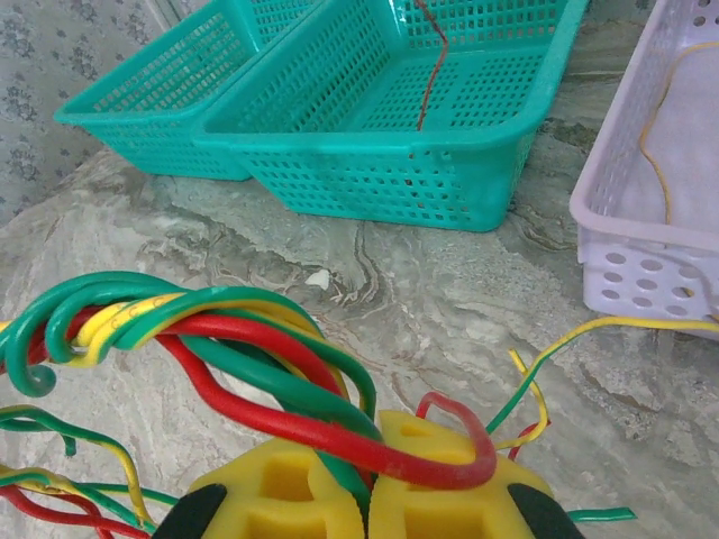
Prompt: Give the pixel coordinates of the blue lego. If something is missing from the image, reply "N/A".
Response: N/A

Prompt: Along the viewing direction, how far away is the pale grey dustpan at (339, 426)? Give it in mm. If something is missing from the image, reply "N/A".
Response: N/A

Prompt: i need the depth for the marble-patterned table at (392, 302)
Give it in mm. If something is missing from the image, reply "N/A".
Response: 303 mm

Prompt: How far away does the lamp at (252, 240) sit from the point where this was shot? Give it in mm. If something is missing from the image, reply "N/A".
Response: N/A

